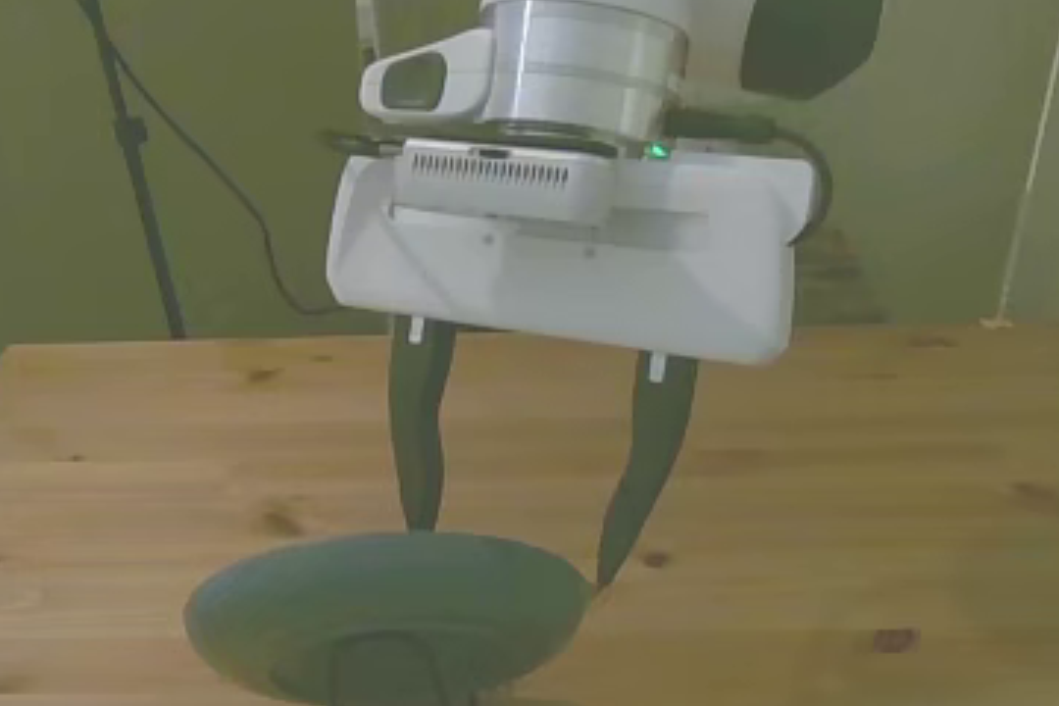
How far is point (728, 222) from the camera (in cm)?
43.5
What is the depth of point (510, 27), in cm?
44.2
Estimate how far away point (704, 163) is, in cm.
43.8
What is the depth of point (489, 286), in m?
0.475
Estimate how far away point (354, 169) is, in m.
0.493
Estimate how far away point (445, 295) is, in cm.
48.4
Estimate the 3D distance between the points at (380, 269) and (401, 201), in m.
0.030
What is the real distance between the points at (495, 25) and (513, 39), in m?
0.012
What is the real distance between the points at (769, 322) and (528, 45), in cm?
13.9
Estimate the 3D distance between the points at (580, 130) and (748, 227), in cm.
7.6
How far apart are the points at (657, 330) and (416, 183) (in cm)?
12.5
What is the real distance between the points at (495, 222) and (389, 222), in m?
0.050
